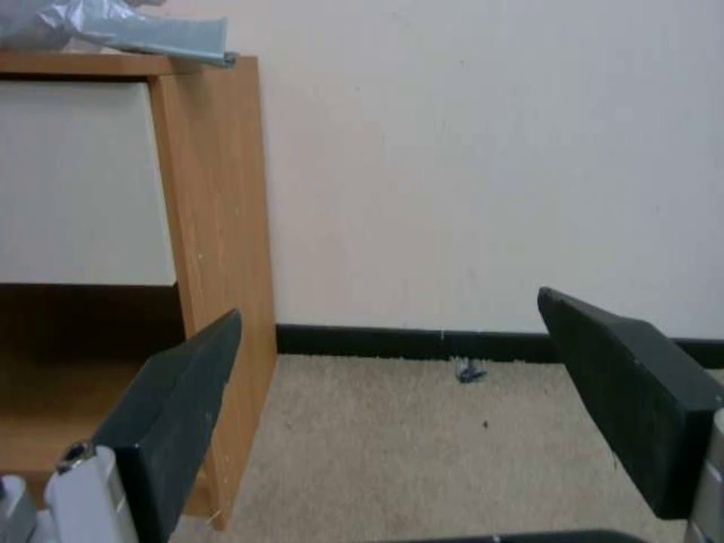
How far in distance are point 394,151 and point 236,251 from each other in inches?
13.64

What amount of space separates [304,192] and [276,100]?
0.14m

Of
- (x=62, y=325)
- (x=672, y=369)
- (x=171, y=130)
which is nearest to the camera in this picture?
(x=672, y=369)

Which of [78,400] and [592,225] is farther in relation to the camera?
[592,225]

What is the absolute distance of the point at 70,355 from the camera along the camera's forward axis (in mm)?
633

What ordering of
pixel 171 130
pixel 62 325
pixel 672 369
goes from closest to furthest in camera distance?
pixel 672 369, pixel 171 130, pixel 62 325

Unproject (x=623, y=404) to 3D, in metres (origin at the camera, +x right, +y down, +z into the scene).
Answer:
(0.063, 0.024, 0.087)

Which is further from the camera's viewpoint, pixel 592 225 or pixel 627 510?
pixel 592 225

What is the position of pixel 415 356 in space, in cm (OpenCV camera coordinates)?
(12.1, 14.4, 84.3)

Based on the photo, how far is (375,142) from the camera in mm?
726

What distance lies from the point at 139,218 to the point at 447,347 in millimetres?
652

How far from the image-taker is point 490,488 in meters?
0.56

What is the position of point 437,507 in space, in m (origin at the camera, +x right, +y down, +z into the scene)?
(0.108, 0.256, 0.528)

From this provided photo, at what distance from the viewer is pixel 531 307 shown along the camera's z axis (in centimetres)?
84.9

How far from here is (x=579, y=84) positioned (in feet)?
2.30

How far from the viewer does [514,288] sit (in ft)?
2.76

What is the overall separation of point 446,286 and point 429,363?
14.1 cm

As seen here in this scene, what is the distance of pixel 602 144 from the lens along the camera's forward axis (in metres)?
0.74

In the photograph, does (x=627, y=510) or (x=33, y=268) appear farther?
(x=627, y=510)

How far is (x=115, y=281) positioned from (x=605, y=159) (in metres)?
0.87

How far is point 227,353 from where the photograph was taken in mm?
114

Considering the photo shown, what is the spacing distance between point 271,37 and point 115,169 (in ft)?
1.28

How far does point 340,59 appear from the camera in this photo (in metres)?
0.68
